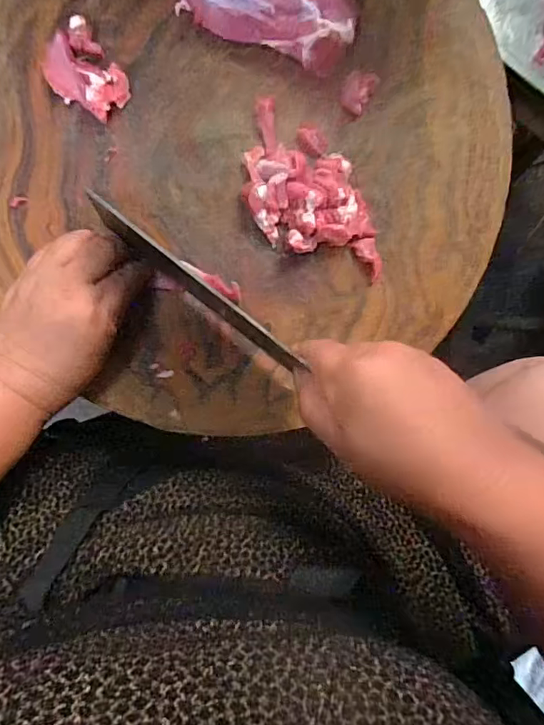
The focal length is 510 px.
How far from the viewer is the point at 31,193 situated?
36.5cm

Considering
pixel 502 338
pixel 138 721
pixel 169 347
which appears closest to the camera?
pixel 138 721

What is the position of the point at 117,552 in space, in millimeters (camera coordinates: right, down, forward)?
(-93, 113, 302)

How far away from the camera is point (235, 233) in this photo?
394mm

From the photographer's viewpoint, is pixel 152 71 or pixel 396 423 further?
pixel 152 71

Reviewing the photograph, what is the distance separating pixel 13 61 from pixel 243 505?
36.1 centimetres

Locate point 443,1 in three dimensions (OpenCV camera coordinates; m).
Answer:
(0.140, -0.296, 0.423)

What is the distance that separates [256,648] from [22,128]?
0.37 m

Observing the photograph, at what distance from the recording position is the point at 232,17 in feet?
1.22

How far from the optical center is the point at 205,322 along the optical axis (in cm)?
39.3

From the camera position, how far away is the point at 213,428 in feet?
1.28

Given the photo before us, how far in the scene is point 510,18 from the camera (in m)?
0.54

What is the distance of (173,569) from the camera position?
28.8 centimetres

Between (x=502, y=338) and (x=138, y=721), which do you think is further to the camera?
(x=502, y=338)

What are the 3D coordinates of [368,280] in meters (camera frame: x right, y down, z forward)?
(0.076, -0.066, 0.411)

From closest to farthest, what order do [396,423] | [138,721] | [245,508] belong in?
[138,721], [396,423], [245,508]

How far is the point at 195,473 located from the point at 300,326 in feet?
0.46

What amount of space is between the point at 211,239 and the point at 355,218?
0.11 metres

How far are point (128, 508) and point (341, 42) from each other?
0.37 meters

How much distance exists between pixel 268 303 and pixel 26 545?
24.2 centimetres

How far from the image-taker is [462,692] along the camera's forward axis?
22.0 centimetres

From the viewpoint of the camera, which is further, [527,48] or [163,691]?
[527,48]

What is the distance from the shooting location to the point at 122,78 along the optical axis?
0.36 m
